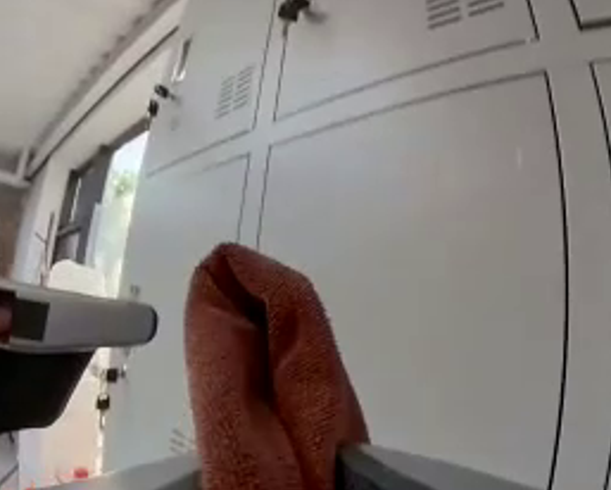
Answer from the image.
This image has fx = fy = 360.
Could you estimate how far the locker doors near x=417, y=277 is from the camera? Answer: about 9.6 inches
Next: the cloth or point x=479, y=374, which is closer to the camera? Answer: the cloth
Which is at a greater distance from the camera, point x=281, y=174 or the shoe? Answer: no shoe in view
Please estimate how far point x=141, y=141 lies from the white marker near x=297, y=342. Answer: not in frame
